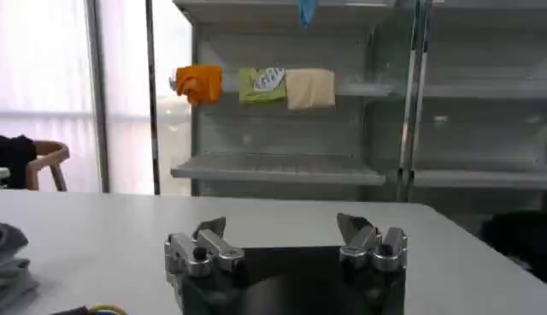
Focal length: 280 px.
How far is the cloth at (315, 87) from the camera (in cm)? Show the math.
Real size ≈ 18.7 cm
Edge pixels: (287, 89), (334, 87)
Size in the image = √((334 - 287)² + (89 - 87)²) = 47 px
Depth = focal length · real size / size in the image = 280 · 18.7 / 47 = 111.4 cm
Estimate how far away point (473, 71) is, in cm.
131.5
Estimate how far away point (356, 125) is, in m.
1.51
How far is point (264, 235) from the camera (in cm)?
46.7
